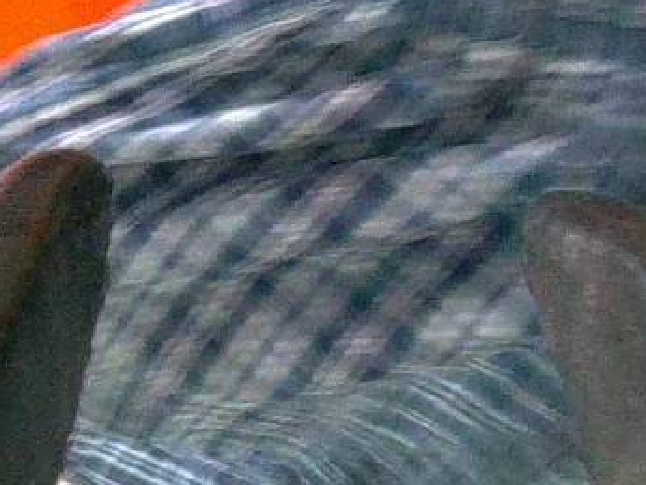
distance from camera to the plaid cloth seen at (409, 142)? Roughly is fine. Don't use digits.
seventeen centimetres

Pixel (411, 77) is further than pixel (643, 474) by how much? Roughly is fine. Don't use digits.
nine centimetres

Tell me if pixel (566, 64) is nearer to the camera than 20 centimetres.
yes

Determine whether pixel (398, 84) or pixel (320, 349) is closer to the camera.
pixel (398, 84)

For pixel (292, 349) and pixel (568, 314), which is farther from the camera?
pixel (292, 349)

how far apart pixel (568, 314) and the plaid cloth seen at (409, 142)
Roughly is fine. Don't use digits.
eight centimetres

